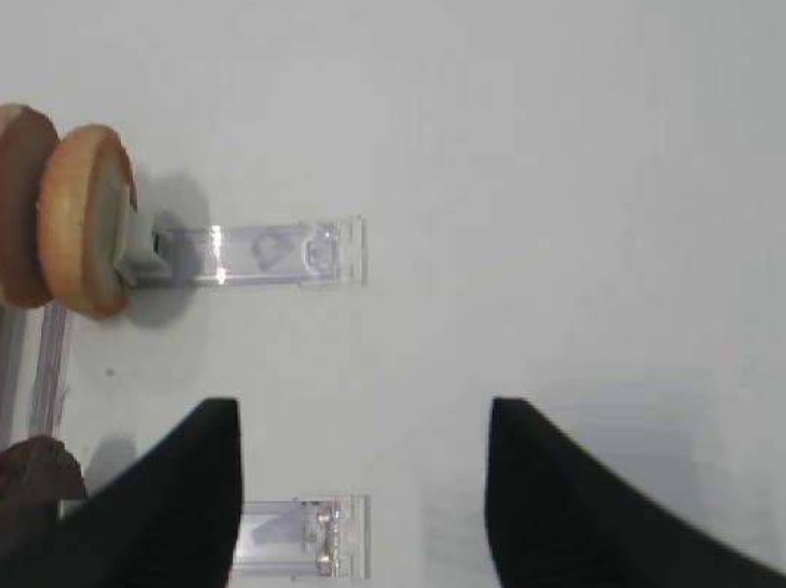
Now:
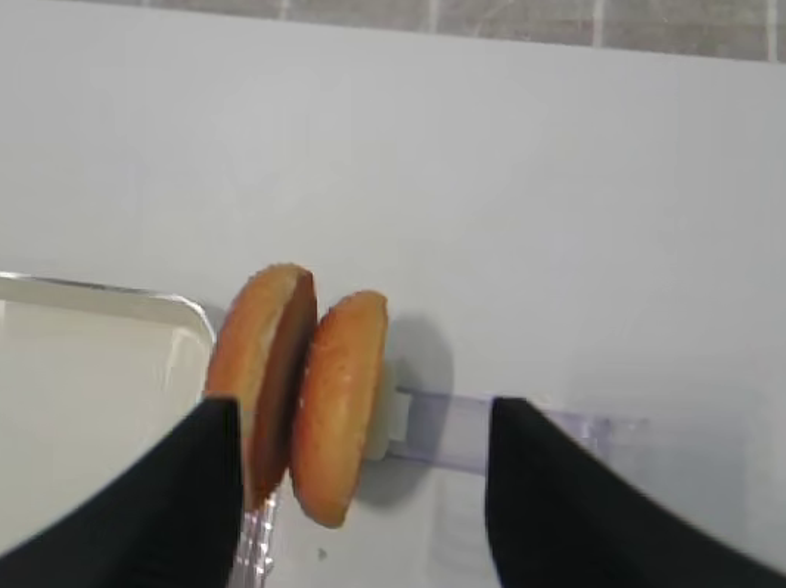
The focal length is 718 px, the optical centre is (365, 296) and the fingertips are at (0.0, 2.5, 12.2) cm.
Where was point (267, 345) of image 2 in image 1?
out of view
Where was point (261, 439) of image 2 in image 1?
out of view
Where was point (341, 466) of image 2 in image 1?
[67, 239]
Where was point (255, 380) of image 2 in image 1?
out of view
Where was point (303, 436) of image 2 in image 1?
[39, 228]
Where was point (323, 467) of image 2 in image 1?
[54, 244]
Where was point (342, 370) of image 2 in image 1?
[62, 167]
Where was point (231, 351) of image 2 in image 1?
out of view
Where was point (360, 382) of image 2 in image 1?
[76, 174]
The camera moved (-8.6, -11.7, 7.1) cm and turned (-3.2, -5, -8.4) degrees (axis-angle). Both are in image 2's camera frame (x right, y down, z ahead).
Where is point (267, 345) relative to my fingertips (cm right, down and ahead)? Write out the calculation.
Same point in image 1: out of view, so can't triangulate
Estimated depth ≈ 24.3 cm
Right of the camera = (x - centre x) × depth / focal length = (267 - 365) × 24.3 / 718 = -3.3 cm
Down from the camera = (y - centre y) × depth / focal length = (345 - 296) × 24.3 / 718 = 1.7 cm
Offset = (right, down, depth) - fingertips = (-3.3, 1.7, 24.3) - (0.0, 2.5, 12.2) = (-3.3, -0.8, 12.1) cm
Would the fingertips close on that exact spot? no
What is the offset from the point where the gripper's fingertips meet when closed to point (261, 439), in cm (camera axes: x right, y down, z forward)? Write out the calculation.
Same point in image 1: out of view, so can't triangulate
Estimated depth ≈ 25.2 cm
Right of the camera = (x - centre x) × depth / focal length = (261 - 365) × 25.2 / 718 = -3.7 cm
Down from the camera = (y - centre y) × depth / focal length = (439 - 296) × 25.2 / 718 = 5.0 cm
Offset = (right, down, depth) - fingertips = (-3.7, 5.0, 25.2) - (0.0, 2.5, 12.2) = (-3.7, 2.5, 13.0) cm
Would the fingertips close on that exact spot? no
